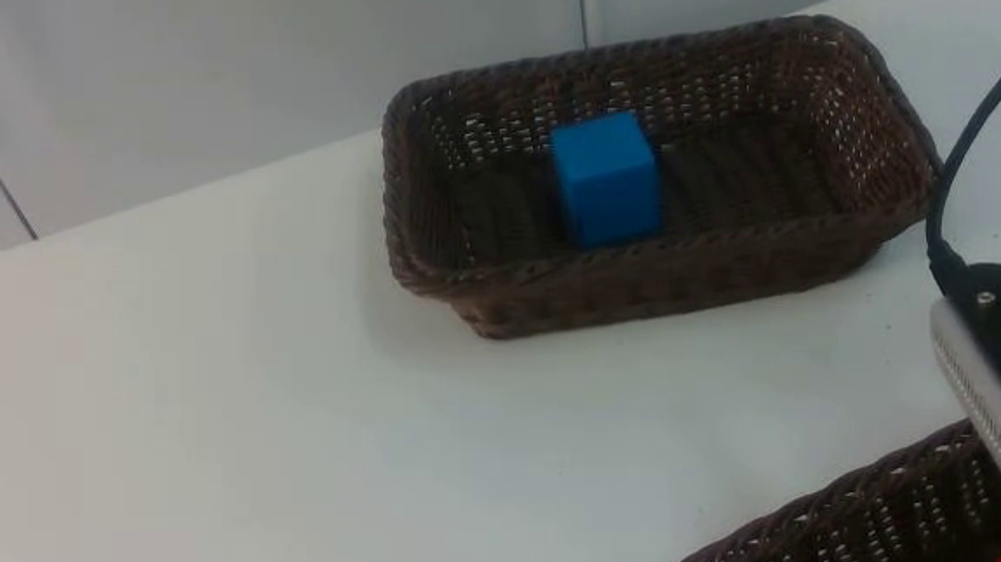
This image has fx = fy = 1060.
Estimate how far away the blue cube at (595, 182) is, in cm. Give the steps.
True size ≈ 5.3 cm
Opposite edges: (561, 189), (655, 170)
Size in pixels = sqrt((655 - 561)^2 + (189 - 170)^2) = 96 px
Depth = focal length * true size / size in pixels = 1060 * 5.3 / 96 = 58.5 cm
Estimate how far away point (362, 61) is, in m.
0.71
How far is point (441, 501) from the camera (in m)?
0.53
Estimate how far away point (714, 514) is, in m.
0.51
